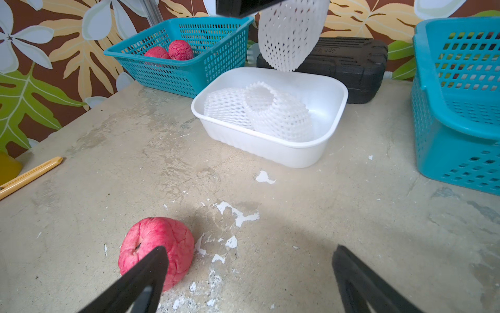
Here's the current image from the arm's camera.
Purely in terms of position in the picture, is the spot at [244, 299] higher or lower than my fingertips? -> lower
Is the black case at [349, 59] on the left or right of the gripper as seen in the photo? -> right
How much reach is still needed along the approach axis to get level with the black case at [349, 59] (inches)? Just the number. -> 11.7
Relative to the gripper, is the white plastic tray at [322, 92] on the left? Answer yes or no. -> no
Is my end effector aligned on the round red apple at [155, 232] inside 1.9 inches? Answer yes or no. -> no
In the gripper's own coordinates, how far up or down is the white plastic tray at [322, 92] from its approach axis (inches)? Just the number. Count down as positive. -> -1.7
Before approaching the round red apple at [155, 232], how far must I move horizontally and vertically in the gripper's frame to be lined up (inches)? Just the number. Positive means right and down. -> [-3.7, 2.1]
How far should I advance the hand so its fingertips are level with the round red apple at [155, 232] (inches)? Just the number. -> 2.4
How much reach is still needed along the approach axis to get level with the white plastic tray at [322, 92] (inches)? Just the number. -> 10.3
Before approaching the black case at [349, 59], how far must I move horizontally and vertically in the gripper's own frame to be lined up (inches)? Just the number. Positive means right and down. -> [7.1, -3.6]
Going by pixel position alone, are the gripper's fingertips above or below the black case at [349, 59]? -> below
